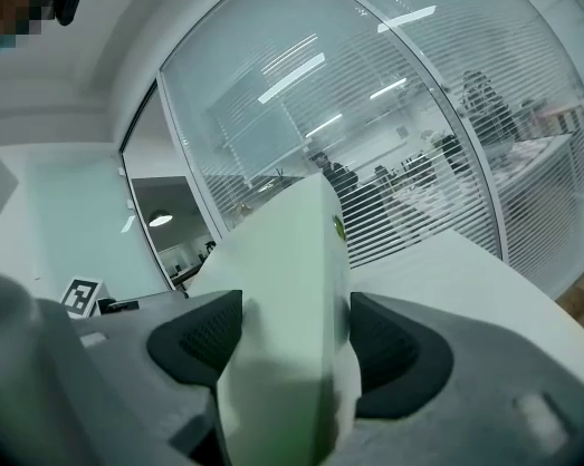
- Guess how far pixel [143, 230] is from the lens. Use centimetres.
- around 119.0 centimetres
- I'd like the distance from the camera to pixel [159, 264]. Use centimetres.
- around 123.0 centimetres
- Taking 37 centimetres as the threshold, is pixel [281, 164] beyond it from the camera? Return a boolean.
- true
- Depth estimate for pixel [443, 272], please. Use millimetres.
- around 304 millimetres
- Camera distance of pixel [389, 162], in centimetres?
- around 46.6 centimetres
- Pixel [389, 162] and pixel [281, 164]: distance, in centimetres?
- around 37.8 centimetres
